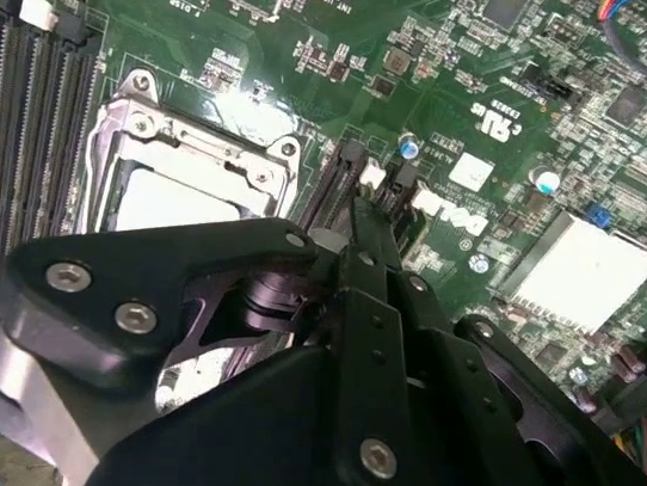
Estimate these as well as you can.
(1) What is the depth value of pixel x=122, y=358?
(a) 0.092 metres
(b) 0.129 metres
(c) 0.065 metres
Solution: c
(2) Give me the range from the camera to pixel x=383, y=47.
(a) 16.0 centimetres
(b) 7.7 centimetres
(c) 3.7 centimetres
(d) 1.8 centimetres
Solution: a
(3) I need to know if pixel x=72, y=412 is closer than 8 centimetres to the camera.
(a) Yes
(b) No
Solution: a
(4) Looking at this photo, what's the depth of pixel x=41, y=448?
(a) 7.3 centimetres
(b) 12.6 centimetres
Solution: a
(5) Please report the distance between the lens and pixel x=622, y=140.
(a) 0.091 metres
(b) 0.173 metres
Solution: b
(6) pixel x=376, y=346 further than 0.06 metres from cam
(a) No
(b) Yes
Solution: b
